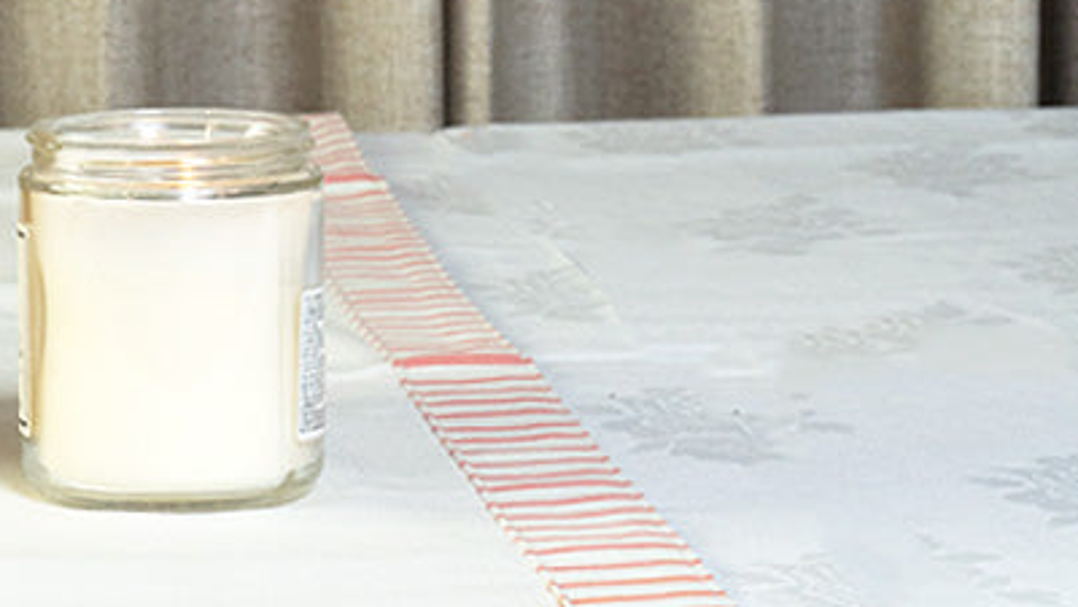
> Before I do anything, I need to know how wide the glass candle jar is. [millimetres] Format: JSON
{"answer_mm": 67}
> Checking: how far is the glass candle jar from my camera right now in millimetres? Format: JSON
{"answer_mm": 1169}
